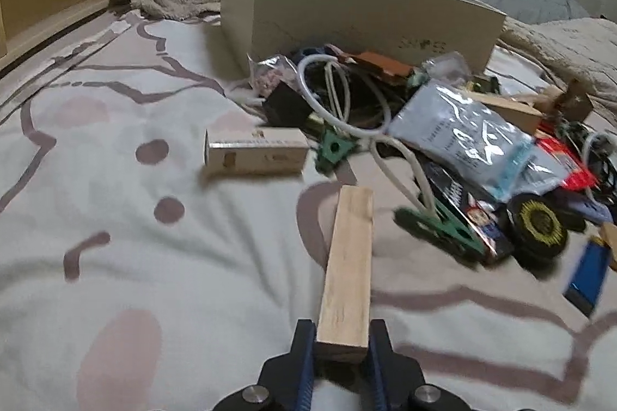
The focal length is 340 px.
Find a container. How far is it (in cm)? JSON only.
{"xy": [358, 9], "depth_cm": 24.9}
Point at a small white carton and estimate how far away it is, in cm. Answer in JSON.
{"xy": [255, 151], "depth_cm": 16.5}
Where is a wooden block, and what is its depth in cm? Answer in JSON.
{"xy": [347, 265], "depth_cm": 13.4}
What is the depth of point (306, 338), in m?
0.107
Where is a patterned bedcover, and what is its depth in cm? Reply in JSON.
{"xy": [69, 210], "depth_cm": 12.6}
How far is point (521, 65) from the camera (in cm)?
49.3
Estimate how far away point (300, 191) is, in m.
0.176
